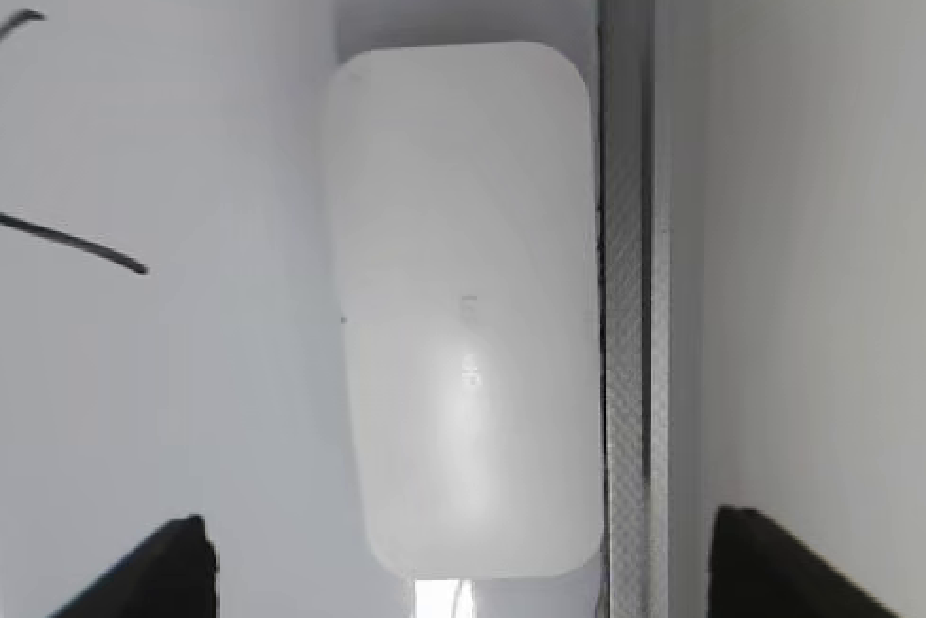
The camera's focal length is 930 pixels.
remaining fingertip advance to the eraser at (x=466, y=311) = 4.4 inches.
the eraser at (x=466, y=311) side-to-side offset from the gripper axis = 0.2 inches to the right.
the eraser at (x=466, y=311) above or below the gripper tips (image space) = Above.
